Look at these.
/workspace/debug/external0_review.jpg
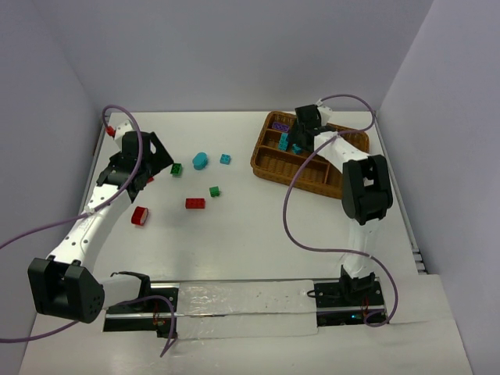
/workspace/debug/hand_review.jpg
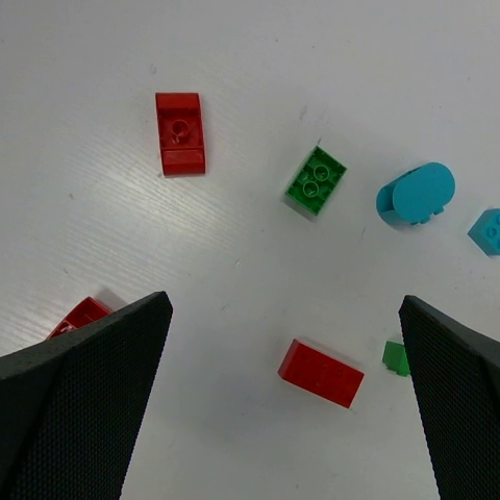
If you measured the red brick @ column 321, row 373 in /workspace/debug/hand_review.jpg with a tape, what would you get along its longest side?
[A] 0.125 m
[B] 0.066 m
B
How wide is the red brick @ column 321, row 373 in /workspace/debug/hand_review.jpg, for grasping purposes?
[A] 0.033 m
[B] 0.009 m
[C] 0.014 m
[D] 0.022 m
A
